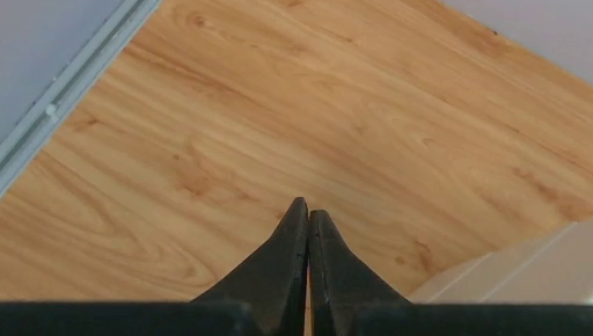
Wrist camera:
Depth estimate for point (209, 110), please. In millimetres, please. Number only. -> 399
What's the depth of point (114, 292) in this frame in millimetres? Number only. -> 342
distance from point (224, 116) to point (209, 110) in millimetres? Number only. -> 13
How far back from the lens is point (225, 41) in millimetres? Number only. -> 423
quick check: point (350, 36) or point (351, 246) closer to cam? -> point (351, 246)
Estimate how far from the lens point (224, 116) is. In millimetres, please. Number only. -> 399
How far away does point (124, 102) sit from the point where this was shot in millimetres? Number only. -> 390
